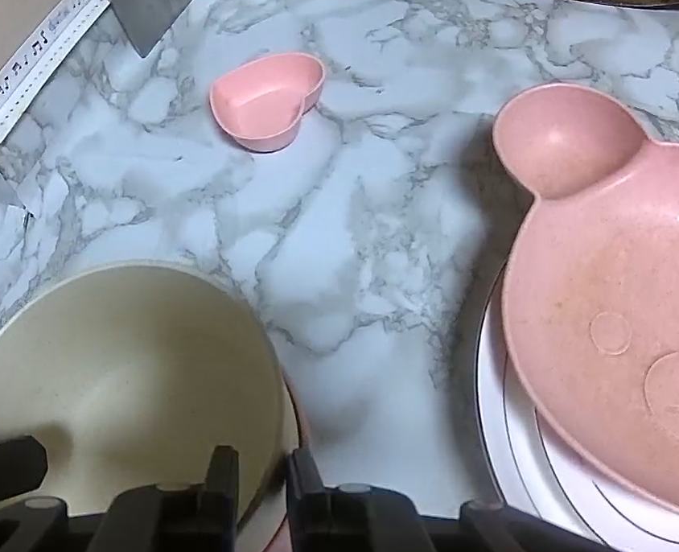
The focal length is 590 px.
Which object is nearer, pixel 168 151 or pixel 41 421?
pixel 41 421

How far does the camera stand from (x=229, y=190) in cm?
33.6

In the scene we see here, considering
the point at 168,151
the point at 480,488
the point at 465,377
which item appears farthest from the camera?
the point at 168,151

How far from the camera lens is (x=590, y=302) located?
0.794 ft

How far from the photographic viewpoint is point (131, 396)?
19.1 cm

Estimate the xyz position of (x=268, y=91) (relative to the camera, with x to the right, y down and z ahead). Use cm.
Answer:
(-4.3, -11.9, 37.0)

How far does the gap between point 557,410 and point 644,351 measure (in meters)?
0.06

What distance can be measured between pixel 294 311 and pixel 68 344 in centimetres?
12.6

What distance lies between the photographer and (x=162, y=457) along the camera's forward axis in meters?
0.18

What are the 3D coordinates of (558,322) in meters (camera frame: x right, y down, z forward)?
(0.091, 0.018, 0.235)

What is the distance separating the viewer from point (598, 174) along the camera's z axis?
0.855 ft

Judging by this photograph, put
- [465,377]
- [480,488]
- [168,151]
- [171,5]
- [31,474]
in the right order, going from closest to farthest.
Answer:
[31,474] → [480,488] → [465,377] → [168,151] → [171,5]

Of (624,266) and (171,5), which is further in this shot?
(171,5)

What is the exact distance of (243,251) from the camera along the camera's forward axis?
311 millimetres

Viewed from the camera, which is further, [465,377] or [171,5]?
[171,5]

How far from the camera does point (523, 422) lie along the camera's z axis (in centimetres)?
21.9

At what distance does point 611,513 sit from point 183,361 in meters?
0.17

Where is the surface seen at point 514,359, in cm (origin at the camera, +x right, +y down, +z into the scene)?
(6.3, 2.9, 20.8)

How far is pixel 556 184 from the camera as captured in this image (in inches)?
10.08

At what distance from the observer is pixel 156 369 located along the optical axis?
7.51 inches

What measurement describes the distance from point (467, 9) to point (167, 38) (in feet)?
0.75

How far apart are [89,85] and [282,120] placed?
15.1 centimetres

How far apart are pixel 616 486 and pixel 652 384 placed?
4.5 cm
